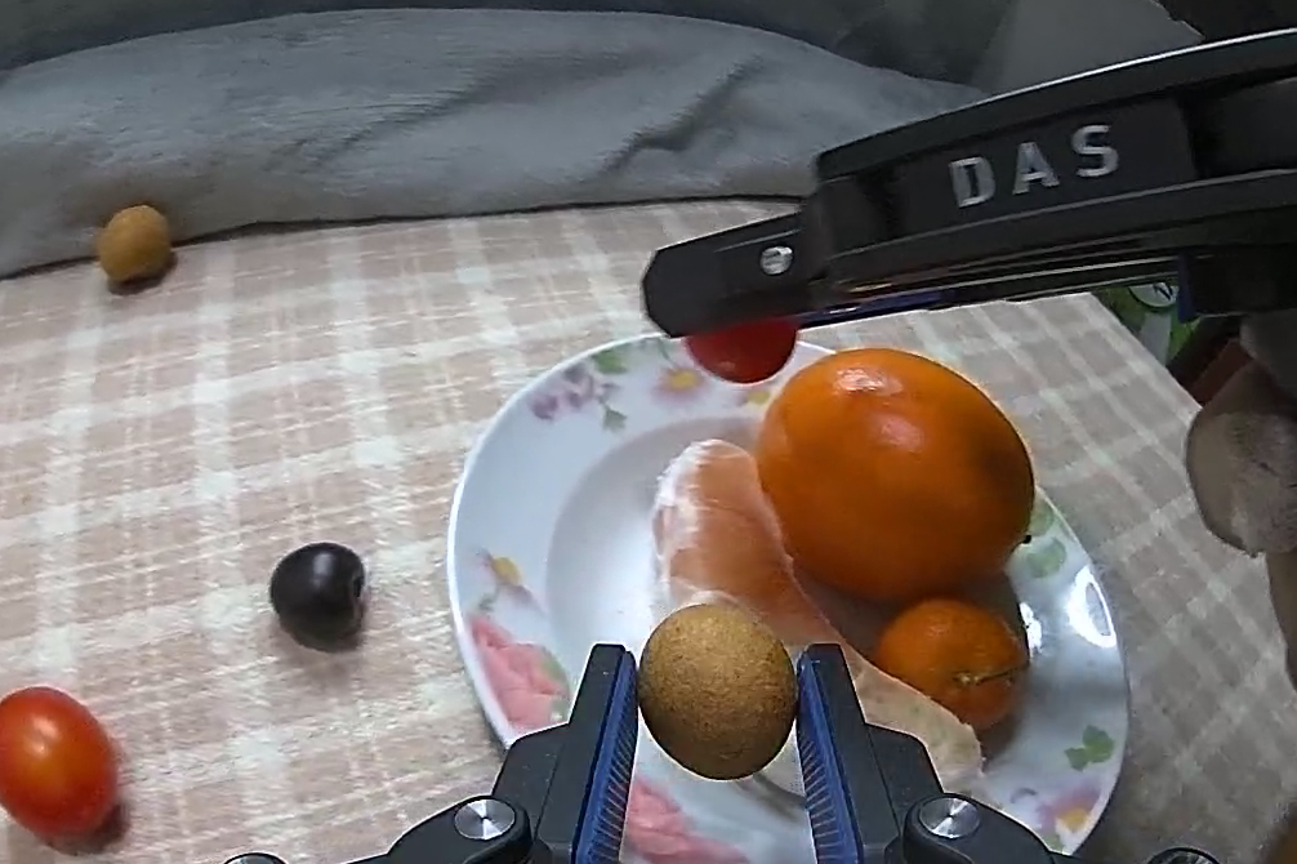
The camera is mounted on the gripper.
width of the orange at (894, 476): 6.5 cm
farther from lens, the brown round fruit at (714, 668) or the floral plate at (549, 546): the floral plate
